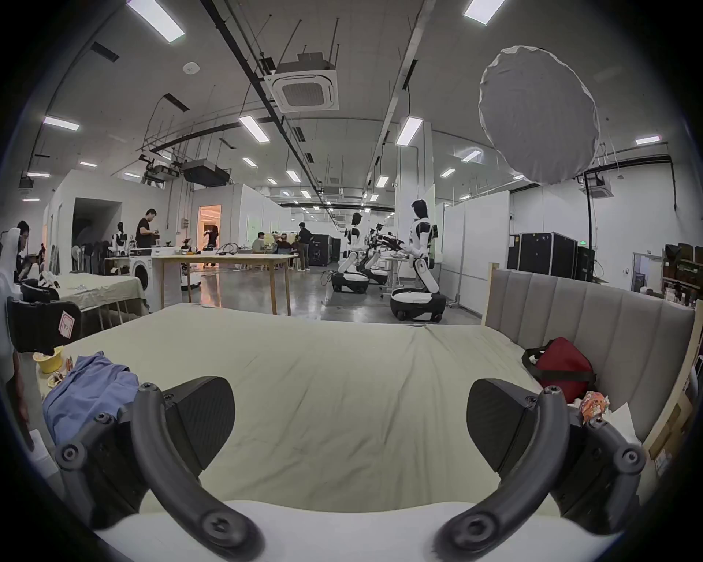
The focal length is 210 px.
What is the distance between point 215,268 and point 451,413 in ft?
26.101

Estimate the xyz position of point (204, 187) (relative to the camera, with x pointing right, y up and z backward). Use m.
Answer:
(-5.575, 3.544, -6.092)

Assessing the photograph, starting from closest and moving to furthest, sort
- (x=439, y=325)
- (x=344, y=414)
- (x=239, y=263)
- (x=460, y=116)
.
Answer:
(x=344, y=414), (x=439, y=325), (x=239, y=263), (x=460, y=116)

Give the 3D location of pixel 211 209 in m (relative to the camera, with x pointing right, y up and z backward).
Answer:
(-5.246, 2.663, -6.319)

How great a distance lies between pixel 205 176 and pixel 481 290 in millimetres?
8007

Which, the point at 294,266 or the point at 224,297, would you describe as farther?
the point at 294,266

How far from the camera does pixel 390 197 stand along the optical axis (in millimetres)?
7904

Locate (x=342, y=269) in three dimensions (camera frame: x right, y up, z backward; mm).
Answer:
(-176, 218, -3997)

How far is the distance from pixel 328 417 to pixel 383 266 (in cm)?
495.1

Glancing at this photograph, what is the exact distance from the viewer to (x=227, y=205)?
6.177 m

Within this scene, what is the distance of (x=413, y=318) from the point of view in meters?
2.482

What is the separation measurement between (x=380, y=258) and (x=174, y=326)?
4603 millimetres

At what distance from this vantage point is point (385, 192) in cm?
780.0

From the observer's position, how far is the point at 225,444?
0.907ft

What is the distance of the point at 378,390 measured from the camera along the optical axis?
20.72 inches

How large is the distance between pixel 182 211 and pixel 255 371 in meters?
8.267

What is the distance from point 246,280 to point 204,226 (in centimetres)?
385.8

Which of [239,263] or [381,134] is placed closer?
[239,263]

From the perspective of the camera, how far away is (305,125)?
561.2 cm

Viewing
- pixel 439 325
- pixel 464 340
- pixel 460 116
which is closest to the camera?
pixel 464 340

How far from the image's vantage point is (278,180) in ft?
25.226

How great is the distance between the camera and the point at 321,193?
8.175 metres

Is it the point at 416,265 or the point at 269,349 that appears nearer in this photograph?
the point at 269,349
